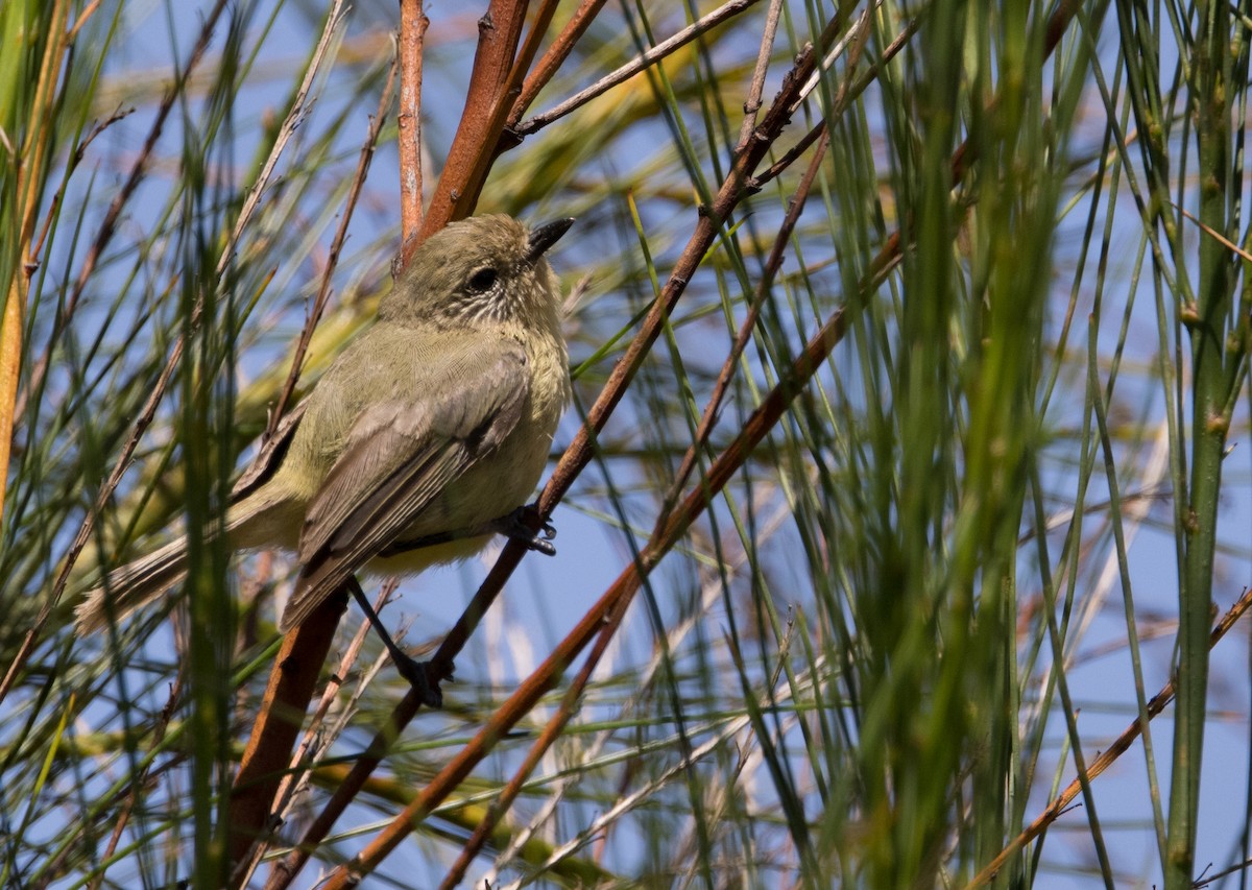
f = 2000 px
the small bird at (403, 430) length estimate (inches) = 4
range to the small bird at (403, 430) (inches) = 12
